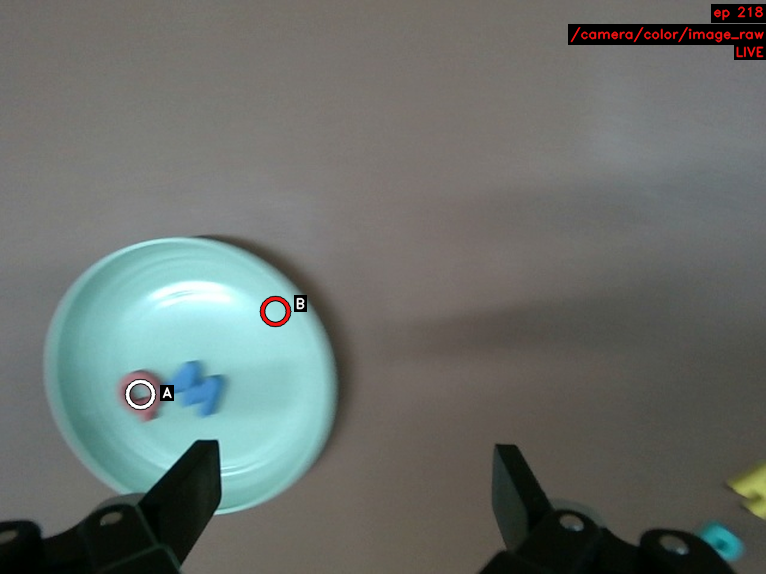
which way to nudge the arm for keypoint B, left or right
I'm going with left.
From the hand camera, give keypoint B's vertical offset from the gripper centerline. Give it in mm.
Looks like 35 millimeters up.
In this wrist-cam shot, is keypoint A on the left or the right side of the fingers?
Looks like left.
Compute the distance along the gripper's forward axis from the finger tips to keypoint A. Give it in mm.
175 millimeters.
